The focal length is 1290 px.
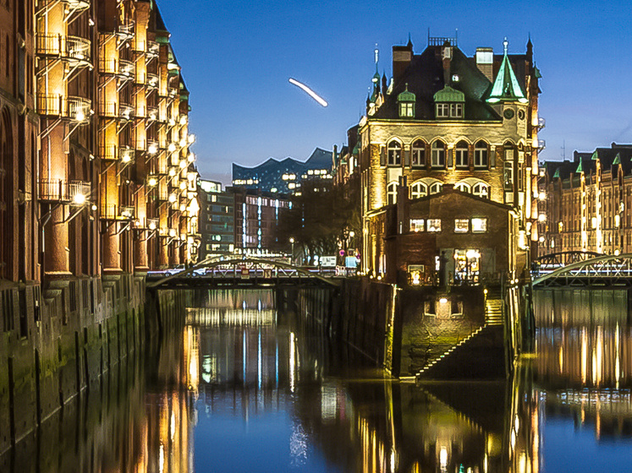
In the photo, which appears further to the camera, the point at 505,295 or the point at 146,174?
the point at 146,174

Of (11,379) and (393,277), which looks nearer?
(11,379)

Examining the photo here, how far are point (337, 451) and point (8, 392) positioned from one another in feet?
32.5

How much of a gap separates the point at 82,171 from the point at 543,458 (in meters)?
27.9

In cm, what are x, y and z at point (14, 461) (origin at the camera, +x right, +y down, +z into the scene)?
(-783, 591, 3447)

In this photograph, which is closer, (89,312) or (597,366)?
(89,312)

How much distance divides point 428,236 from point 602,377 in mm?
10785

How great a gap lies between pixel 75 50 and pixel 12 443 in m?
18.7

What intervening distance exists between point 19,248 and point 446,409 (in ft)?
55.0

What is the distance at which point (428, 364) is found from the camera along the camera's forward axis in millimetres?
57089

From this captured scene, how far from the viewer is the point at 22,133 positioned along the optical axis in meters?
42.9

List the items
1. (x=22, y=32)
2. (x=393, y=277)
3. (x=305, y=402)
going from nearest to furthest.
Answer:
(x=22, y=32)
(x=305, y=402)
(x=393, y=277)

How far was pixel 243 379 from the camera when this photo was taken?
2397 inches

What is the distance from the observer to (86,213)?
187ft

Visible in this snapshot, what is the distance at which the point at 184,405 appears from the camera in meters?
50.9

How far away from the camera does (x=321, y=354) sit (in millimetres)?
74594

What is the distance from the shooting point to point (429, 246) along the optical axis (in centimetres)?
6246

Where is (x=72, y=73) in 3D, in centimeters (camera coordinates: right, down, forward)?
(-951, -637, 5238)

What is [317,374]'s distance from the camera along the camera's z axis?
62238 mm

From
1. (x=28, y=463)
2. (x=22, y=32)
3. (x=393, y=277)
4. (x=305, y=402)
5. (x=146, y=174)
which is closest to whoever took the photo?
(x=28, y=463)

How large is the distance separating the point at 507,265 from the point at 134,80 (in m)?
21.9

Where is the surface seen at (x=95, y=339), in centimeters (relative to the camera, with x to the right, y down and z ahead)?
(-938, 442, 5628)

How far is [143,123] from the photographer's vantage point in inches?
2949
